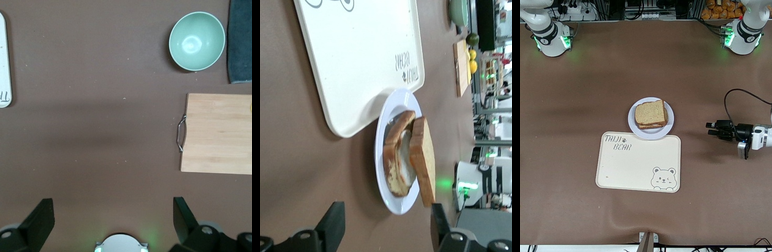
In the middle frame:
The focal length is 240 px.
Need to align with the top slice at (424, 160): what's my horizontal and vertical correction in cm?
Right by 4.2 cm; up by 0.4 cm.

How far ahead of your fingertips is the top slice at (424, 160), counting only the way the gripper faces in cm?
Roughly 19.5 cm.

